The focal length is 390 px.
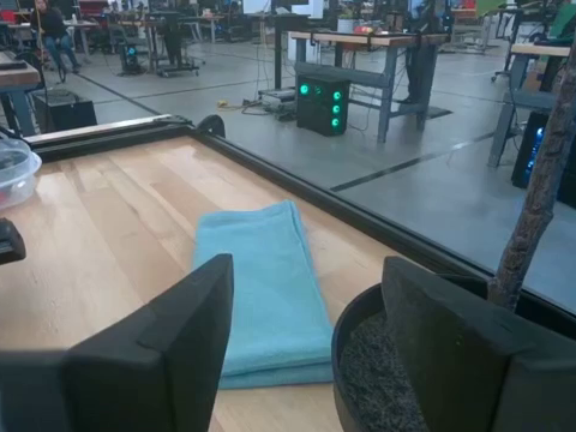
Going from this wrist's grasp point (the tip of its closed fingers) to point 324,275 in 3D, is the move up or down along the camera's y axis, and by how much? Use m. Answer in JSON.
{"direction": "down", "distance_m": 0.040}

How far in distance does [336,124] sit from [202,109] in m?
1.309

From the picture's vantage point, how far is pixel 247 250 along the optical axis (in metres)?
0.395

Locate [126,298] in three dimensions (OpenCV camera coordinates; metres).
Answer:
(-0.144, 0.073, 0.342)

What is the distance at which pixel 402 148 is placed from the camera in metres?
3.336

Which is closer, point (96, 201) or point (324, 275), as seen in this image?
point (324, 275)

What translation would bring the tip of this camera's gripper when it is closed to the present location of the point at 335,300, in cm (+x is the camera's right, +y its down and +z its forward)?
(3.4, 5.7, 23.8)

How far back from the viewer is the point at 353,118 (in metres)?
3.885

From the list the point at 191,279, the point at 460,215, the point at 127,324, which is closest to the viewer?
the point at 127,324

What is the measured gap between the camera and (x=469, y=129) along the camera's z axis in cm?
373.8

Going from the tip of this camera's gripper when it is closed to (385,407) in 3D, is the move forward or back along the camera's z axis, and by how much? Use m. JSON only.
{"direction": "forward", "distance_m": 0.044}

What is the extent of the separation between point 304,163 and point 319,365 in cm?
274.5

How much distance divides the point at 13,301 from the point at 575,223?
2.734m

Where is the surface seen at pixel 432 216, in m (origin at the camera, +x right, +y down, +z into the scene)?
(0.855, 0.003, 2.318)

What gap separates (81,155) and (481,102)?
454.9 centimetres

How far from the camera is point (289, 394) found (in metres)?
0.259

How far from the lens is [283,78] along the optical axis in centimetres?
459.9

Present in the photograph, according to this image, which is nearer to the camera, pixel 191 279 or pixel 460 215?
pixel 191 279

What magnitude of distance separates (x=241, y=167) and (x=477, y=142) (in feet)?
11.142

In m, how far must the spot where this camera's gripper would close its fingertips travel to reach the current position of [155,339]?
0.056

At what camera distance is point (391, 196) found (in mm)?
2542

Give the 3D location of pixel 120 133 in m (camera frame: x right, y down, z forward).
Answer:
(-0.330, -0.162, 0.753)

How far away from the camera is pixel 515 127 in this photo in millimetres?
3123

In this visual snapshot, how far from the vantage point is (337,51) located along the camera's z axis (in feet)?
11.223

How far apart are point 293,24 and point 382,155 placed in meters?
1.573

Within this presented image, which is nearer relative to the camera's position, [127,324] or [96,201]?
[127,324]

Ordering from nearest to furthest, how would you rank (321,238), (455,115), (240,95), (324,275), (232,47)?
(324,275) → (321,238) → (455,115) → (240,95) → (232,47)
